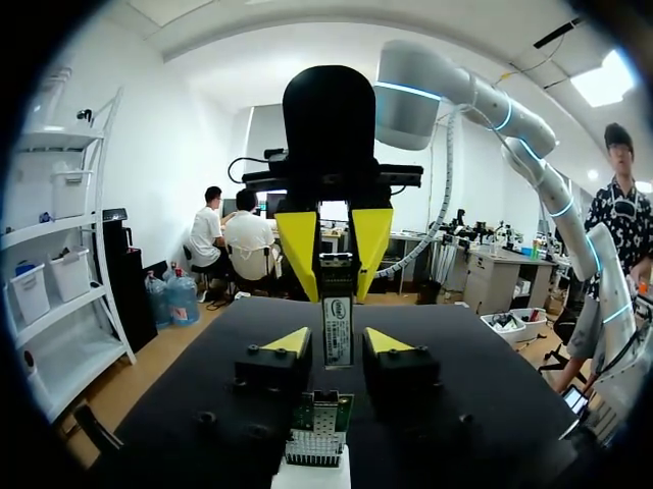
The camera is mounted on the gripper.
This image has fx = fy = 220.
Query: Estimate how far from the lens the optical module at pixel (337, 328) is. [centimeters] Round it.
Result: 9 cm
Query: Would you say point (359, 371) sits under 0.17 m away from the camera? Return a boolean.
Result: False
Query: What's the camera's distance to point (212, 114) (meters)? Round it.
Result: 2.16 m
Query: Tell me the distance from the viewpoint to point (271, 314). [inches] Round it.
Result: 19 in
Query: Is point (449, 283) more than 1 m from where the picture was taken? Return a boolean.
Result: True
